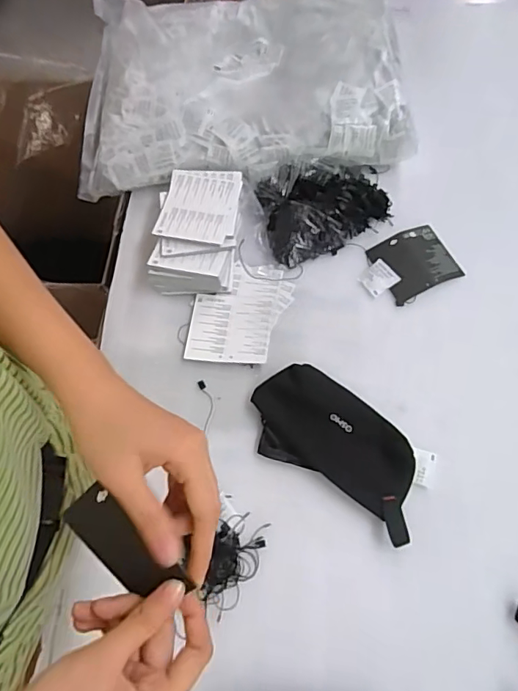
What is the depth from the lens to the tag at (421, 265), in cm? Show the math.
Edges: (389, 290), (451, 255)
Real size parallel to the image plane: about 9.2 cm
Size in the image = sqrt((451 - 389)^2 + (290 - 255)^2) = 71 px
Focal length: about 490 px
Distance from the camera = focal length * real size / size in the image = 490 * 9.2 / 71 = 63.5 cm
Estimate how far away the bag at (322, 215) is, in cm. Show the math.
Edges: (265, 236), (388, 195)
Real size parallel to the image plane: about 17.1 cm
Size in the image = sqrt((388 - 265)^2 + (236 - 195)^2) = 130 px
Distance from the camera = focal length * real size / size in the image = 490 * 17.1 / 130 = 64.5 cm
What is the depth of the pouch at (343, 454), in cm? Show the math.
Edges: (254, 389), (407, 494)
Real size parallel to the image plane: about 19.7 cm
Size in the image = sqrt((407 - 254)^2 + (494 - 389)^2) = 186 px
Distance from the camera = focal length * real size / size in the image = 490 * 19.7 / 186 = 51.9 cm
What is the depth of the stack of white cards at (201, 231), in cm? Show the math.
Edges: (201, 171), (186, 294)
Real size parallel to the image plane: about 15.8 cm
Size in the image = sqrt((201 - 186)^2 + (294 - 171)^2) = 124 px
Distance from the camera = focal length * real size / size in the image = 490 * 15.8 / 124 = 62.4 cm
